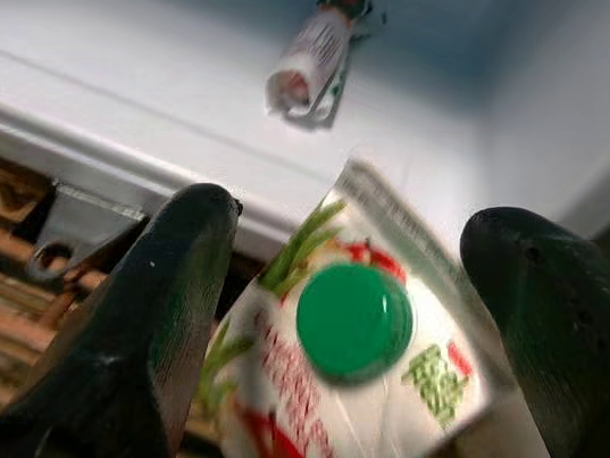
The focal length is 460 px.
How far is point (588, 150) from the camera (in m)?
0.149
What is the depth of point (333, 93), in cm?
22.9
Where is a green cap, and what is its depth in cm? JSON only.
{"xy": [354, 309], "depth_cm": 10.3}
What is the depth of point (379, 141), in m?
0.232
